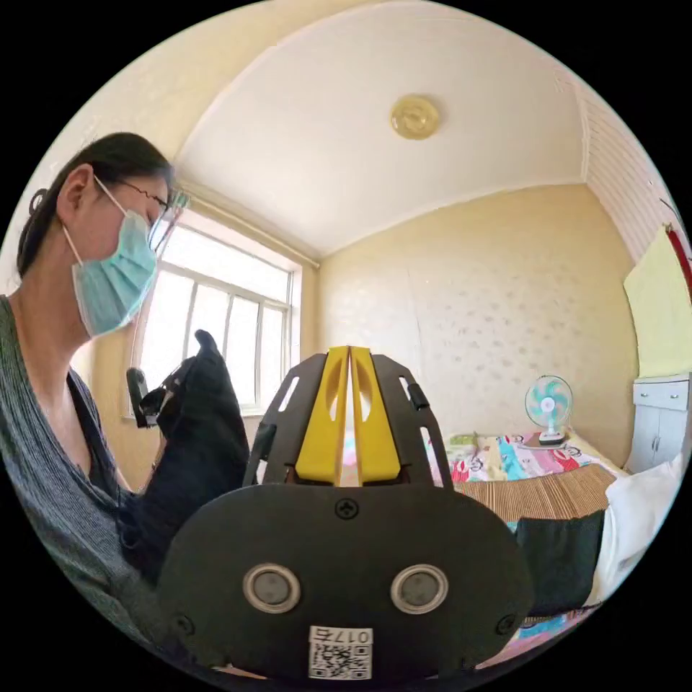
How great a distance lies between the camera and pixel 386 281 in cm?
213.0

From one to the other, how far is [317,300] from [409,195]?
1.747 meters

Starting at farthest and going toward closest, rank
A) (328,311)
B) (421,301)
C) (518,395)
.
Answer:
(328,311), (421,301), (518,395)

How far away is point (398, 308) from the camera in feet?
6.605

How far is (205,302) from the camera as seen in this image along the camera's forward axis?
163.9cm

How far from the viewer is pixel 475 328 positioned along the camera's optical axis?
1.529 metres

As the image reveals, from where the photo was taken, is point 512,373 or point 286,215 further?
point 286,215

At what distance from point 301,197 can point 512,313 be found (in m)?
2.337

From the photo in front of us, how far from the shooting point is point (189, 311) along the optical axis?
4.935 feet

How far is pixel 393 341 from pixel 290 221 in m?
1.857

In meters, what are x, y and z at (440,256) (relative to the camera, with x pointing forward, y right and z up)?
(1.761, 0.945, 0.970)

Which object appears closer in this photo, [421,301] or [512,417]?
[512,417]

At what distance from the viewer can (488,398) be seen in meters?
1.393

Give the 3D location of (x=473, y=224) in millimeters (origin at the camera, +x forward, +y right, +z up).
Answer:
(1552, 1275, 1293)

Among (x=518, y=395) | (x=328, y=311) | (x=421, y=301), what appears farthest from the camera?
(x=328, y=311)

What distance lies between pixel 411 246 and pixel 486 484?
2206 millimetres

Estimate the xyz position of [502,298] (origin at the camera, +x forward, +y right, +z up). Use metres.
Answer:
(1.387, 1.327, 0.465)

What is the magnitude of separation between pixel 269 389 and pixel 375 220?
91.23 inches

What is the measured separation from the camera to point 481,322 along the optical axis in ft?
4.912

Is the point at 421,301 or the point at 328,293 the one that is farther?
the point at 328,293

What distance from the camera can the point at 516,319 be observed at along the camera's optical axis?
1.301 m

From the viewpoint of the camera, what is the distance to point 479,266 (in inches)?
59.68

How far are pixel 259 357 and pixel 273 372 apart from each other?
0.733 ft
